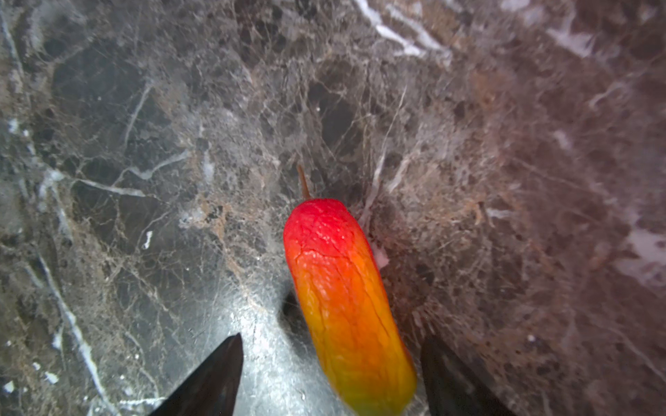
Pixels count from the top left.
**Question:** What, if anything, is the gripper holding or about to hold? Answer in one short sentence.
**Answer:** A red-to-yellow fruit-like object lies between the gripper's fingers, though it isn't clear that they are touching it.

**Question:** How far away from the viewer does the spot at pixel (534, 255) sit in cm?
**Answer:** 10.1

**Question:** Can you tell me whether the spot at pixel (130, 169) or the spot at pixel (522, 25) is closer to the camera?
**Answer:** spot at pixel (522, 25)

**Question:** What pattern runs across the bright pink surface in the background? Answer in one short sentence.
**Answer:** The surface isn't bright pink; it is dark grey and brown with pale, marble-like veins.

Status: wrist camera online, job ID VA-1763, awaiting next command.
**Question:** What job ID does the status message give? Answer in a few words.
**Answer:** VA-1763

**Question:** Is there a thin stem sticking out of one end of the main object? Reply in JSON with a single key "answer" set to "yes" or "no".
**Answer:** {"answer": "yes"}

**Question:** Is the spot at pixel (189, 382) more in the foreground than the spot at pixel (140, 233)?
**Answer:** Yes

**Question:** distance from camera to the red-to-yellow mango located at (342, 288) in cm?
**Answer:** 8.2

